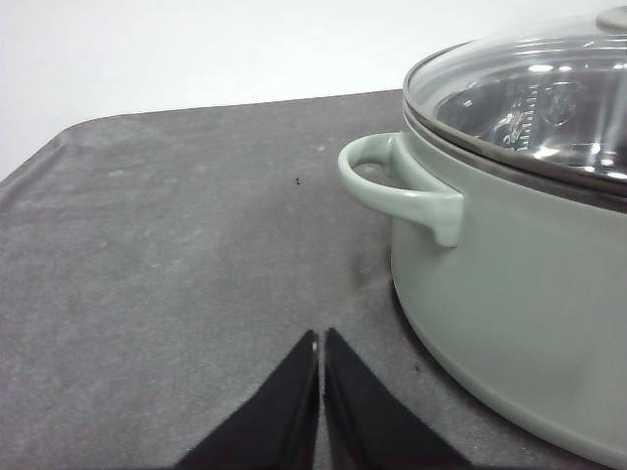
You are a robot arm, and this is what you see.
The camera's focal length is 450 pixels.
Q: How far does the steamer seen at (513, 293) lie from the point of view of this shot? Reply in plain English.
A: About 169 mm.
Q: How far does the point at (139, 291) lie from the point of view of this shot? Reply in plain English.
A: About 348 mm.
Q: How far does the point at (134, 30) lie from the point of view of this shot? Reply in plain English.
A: About 659 mm.
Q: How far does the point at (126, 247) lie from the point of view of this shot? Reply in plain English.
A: About 400 mm.
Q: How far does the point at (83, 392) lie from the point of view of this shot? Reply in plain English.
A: About 274 mm.
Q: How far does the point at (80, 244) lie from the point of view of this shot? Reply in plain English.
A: About 412 mm.
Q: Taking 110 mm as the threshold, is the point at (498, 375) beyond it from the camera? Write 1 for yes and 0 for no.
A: 1
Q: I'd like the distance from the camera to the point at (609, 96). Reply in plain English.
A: Looks like 300 mm.
